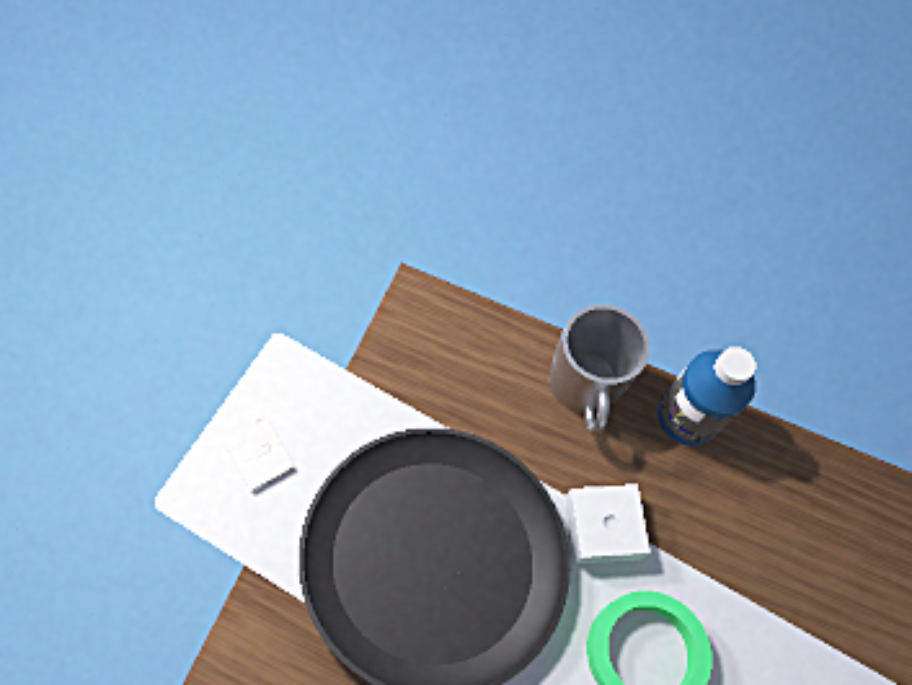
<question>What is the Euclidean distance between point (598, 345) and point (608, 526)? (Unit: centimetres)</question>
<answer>18.1 cm</answer>
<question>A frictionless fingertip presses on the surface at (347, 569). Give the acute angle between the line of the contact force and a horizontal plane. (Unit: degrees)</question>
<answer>89°</answer>
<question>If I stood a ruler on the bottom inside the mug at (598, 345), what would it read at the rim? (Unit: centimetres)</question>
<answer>8.8 cm</answer>
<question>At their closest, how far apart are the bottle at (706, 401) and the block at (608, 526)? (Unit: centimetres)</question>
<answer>7.2 cm</answer>
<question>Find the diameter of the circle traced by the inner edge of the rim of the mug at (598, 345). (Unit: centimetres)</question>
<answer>7.0 cm</answer>
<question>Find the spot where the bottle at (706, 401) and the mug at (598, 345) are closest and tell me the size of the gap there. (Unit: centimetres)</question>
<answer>3.6 cm</answer>
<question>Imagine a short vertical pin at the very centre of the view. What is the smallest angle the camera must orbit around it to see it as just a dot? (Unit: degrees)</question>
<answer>25°</answer>
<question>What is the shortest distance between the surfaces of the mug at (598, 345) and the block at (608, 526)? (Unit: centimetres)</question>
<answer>4.7 cm</answer>
